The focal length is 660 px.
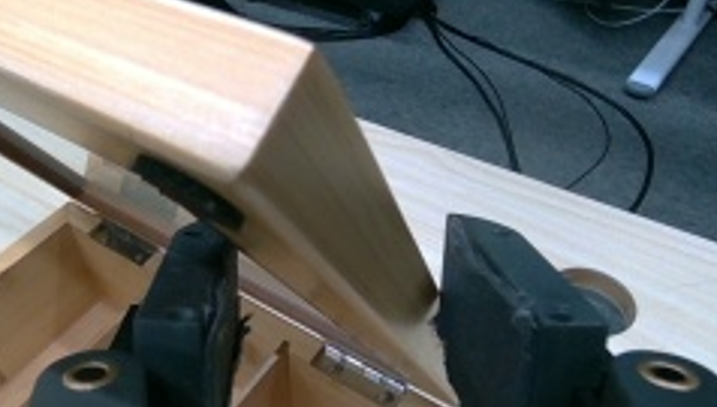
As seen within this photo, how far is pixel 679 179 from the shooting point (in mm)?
1434

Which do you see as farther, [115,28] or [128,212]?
[128,212]

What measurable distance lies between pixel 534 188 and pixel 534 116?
3.851 ft

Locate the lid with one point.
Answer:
[22,43]

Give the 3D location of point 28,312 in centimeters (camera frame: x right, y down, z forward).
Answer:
(-17.1, 5.6, 32.0)

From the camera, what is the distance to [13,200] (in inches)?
17.25

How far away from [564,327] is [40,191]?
0.448 m

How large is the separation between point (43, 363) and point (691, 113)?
1592 millimetres

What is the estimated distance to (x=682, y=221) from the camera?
135.0 cm

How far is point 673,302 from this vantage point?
1.288 ft

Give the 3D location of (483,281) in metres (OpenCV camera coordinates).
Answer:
(0.016, 0.010, 0.085)

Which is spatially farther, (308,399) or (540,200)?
(540,200)

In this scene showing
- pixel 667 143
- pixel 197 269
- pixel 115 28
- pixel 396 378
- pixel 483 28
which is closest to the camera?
pixel 115 28

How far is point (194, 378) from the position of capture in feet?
0.231

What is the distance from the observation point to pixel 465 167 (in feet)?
1.559

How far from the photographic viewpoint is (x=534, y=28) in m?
1.865

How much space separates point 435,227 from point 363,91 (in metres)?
1.245

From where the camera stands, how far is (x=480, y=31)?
1.855 m
